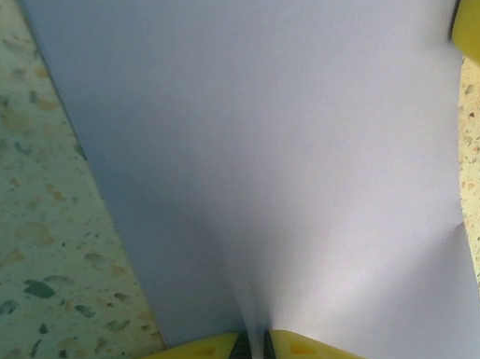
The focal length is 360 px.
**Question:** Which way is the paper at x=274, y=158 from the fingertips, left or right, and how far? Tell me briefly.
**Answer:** 0.5 cm to the right, approximately.

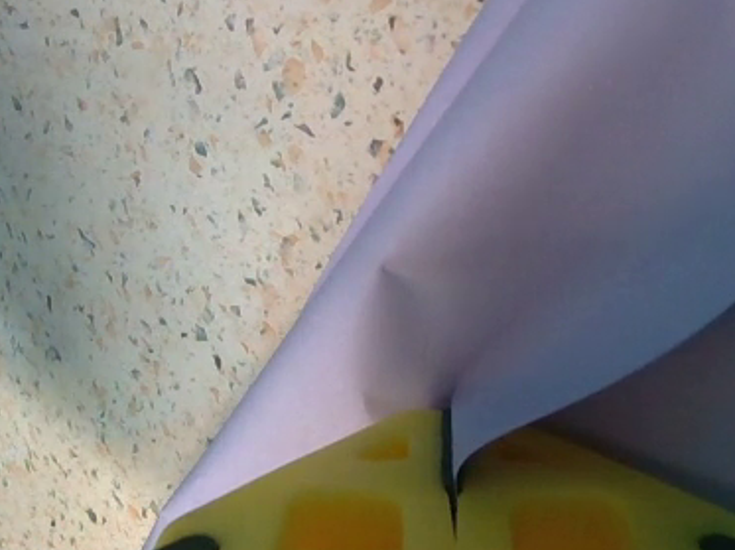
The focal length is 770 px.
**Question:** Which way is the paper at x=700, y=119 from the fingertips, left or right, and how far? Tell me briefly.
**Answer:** 2.2 cm to the right, approximately.

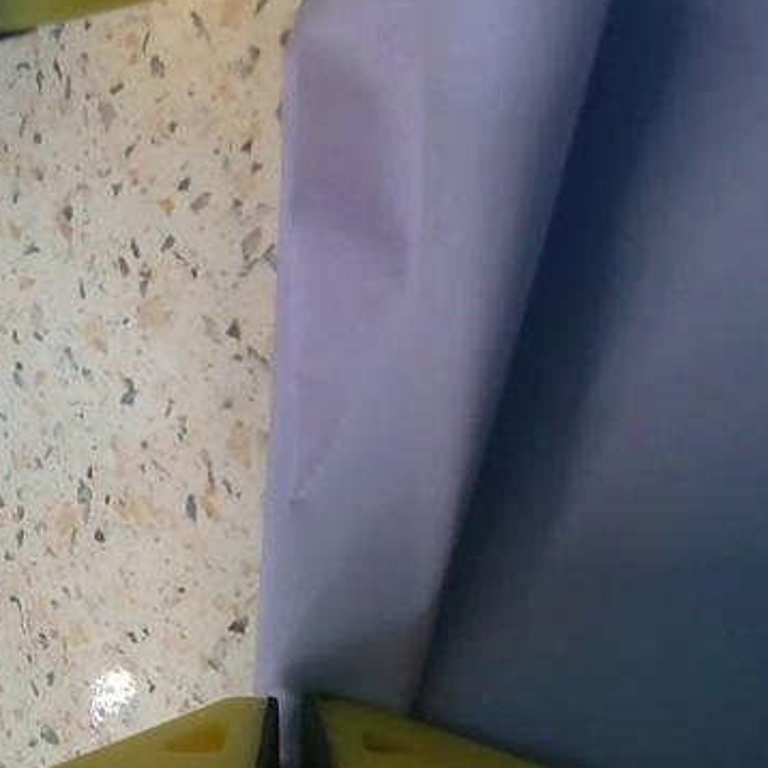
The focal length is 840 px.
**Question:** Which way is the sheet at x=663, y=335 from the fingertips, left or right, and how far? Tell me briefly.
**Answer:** 2.9 cm to the right, approximately.

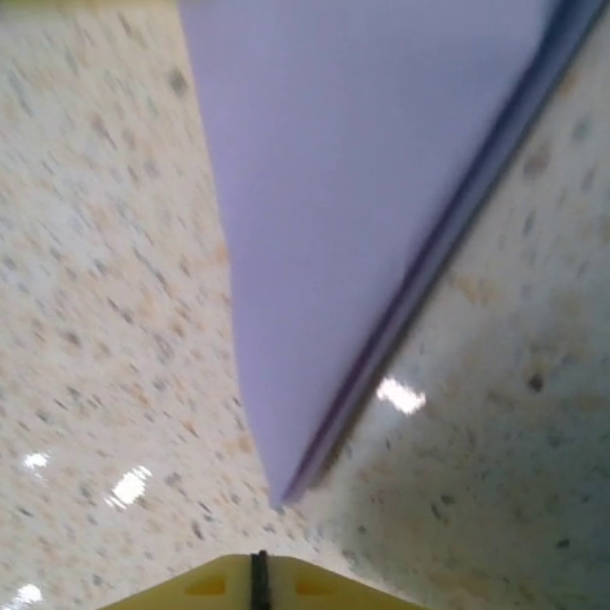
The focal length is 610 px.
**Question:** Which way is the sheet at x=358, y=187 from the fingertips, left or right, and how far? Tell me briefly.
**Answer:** 1.4 cm to the right, approximately.

